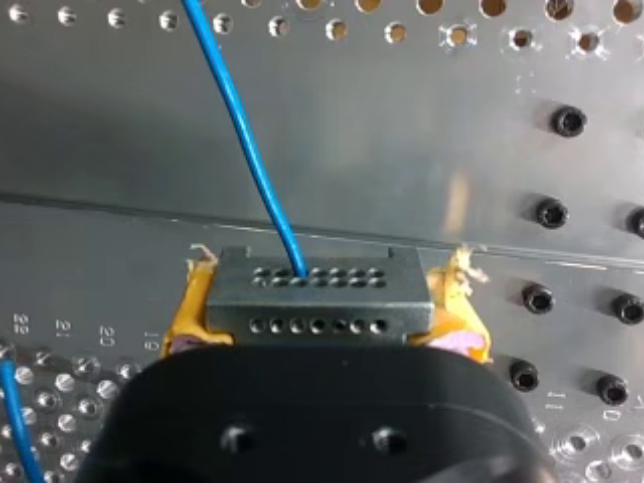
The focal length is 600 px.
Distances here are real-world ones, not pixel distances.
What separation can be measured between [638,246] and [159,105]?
0.17 m

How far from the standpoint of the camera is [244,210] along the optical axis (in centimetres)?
22.7

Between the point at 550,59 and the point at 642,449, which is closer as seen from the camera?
the point at 550,59

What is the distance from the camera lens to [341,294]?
117 millimetres

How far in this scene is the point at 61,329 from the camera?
0.841ft

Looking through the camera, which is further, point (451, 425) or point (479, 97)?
point (479, 97)

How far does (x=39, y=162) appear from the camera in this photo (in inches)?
9.39

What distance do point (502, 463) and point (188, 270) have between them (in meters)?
0.18

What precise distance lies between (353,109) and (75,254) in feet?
0.42

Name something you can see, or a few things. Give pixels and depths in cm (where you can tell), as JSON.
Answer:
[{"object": "desk", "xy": [43, 131], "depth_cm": 23.5}, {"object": "blue cable", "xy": [238, 121]}, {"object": "grey plug", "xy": [314, 288], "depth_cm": 11.9}]

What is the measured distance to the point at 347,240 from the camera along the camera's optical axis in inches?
8.76

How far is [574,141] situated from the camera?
0.654 feet

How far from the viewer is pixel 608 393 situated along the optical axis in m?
0.22

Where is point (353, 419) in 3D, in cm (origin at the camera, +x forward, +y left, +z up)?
(7.4, -0.4, -2.2)

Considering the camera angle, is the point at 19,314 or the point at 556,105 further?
the point at 19,314

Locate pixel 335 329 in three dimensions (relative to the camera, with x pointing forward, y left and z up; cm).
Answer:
(11.8, -0.3, -1.7)

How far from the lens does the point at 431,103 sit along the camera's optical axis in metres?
0.20

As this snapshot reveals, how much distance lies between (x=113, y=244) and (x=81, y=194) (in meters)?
0.02
